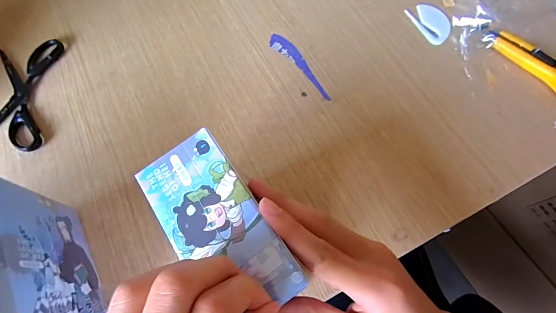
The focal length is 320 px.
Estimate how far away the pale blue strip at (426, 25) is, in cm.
44.1
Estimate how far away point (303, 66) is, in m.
0.416
